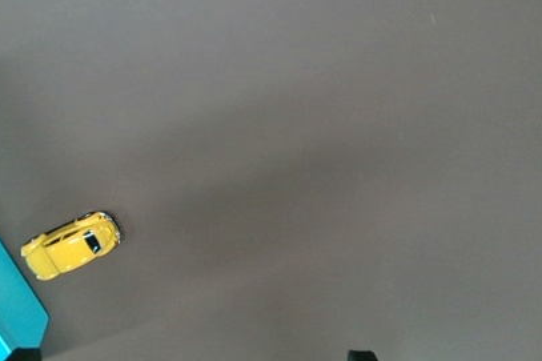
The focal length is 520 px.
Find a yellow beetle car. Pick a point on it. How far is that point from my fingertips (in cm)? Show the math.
Where the fingertips would meet: at (196, 359), depth ≈ 16.4 cm
Yellow beetle car: at (60, 251), depth ≈ 48.1 cm
Forward = object depth - fingertip depth = 48.1 - 16.4 = 31.7 cm
Right of the fingertips ≈ -14.7 cm
Down from the fingertips ≈ 1.9 cm
Distance = √(forward² + right² + down²) = √(31.7² + (-14.7)² + 1.9²) = 35.0 cm
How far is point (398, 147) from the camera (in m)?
0.493
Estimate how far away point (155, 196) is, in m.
0.505
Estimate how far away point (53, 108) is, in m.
0.473
